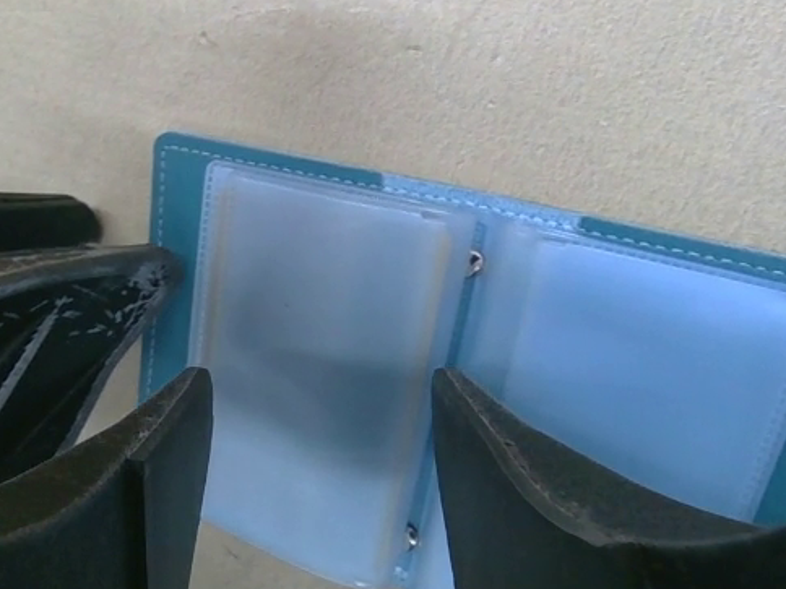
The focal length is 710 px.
(1) What lateral correction lines the TCP up with the teal card holder at <690, 351> in cm? No need to be exact. Spell it out.
Solution: Seven centimetres to the right.
